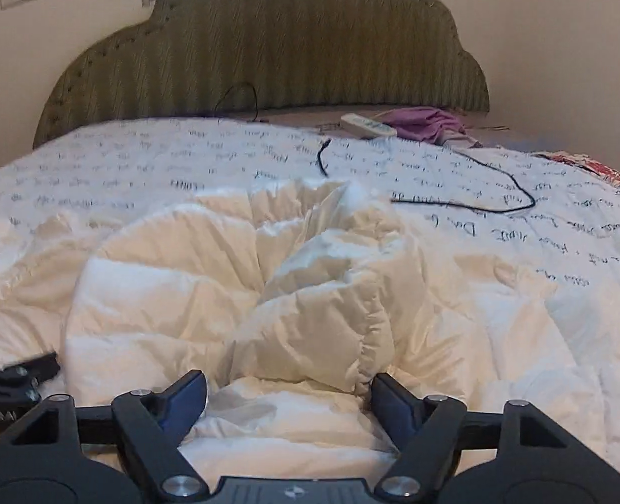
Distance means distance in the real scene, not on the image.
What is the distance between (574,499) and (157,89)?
117.0 cm

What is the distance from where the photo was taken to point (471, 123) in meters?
1.40

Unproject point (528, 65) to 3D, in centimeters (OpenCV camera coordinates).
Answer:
(117.3, -102.9, 157.9)

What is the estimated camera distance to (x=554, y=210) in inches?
16.91

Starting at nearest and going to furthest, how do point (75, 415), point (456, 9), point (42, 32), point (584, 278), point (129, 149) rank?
point (75, 415) < point (584, 278) < point (129, 149) < point (42, 32) < point (456, 9)

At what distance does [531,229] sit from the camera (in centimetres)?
38.4

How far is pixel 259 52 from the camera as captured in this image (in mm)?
1084

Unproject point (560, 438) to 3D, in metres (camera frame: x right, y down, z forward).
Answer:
(0.058, 0.040, 0.063)

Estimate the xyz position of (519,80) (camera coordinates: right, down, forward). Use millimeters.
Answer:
(1143, -964, 1658)

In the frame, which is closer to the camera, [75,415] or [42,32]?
[75,415]

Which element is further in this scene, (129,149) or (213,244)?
(129,149)

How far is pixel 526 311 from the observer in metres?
0.22

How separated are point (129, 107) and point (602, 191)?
1.14m

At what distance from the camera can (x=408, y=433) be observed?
92 millimetres

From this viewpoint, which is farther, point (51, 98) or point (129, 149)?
point (51, 98)

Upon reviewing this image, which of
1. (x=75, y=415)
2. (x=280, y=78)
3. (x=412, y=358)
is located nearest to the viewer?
(x=75, y=415)

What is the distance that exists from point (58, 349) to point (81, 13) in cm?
107.5

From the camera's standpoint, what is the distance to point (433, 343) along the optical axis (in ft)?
0.53

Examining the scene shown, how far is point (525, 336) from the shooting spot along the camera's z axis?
0.20m

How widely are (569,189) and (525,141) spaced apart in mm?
933

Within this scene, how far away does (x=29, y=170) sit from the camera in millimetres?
522

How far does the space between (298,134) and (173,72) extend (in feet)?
1.91
